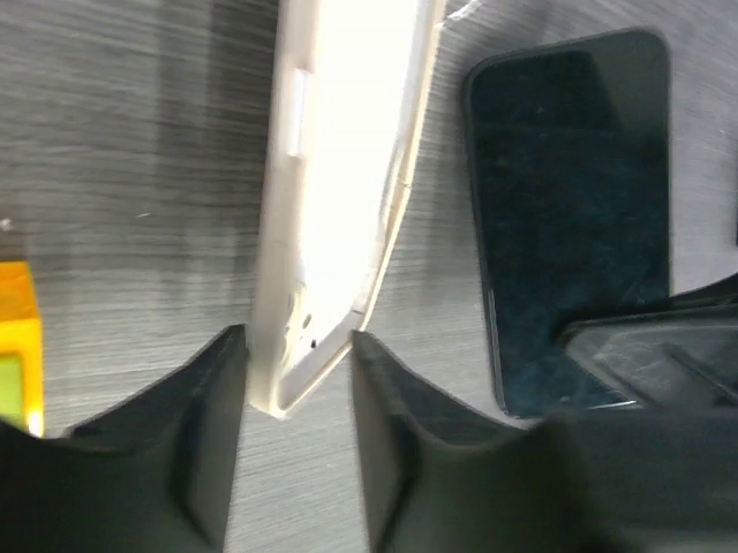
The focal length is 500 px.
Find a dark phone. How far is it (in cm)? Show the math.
Location: (565, 103)
Edge pixels: (478, 235), (668, 213)
Apparent size = sqrt((668 - 478)^2 + (235 - 213)^2) = 191 px
True size: about 7.0 cm
Depth = focal length * true size / apparent size = 500 * 7.0 / 191 = 18.3 cm
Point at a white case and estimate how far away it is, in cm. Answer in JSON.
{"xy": [358, 45], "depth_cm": 13.0}
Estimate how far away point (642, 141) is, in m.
0.18
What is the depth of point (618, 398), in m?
0.21
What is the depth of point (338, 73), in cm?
12.7
